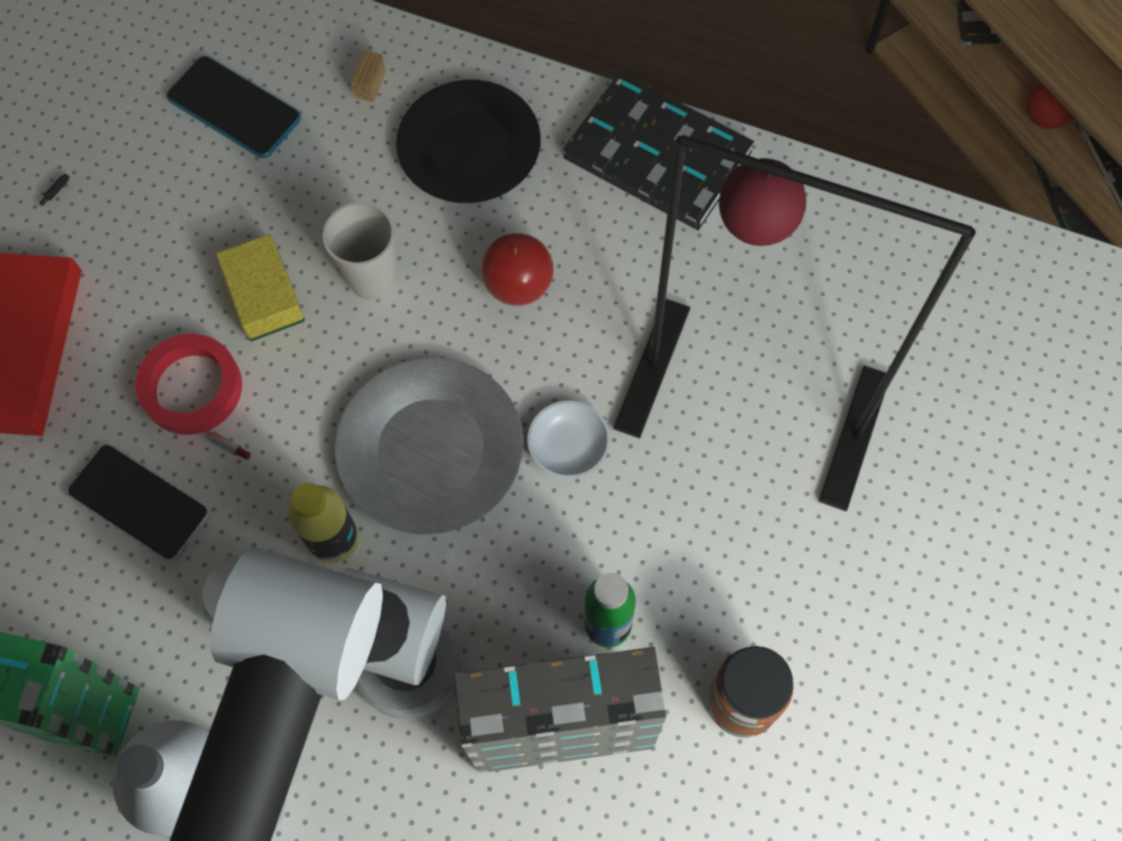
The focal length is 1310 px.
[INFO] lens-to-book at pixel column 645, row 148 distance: 1.48 m.
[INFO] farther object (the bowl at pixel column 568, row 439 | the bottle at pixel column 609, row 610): The bowl.
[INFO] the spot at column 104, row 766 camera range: 1.26 m.
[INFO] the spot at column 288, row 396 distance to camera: 1.40 m.
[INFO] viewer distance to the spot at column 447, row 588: 1.32 m.
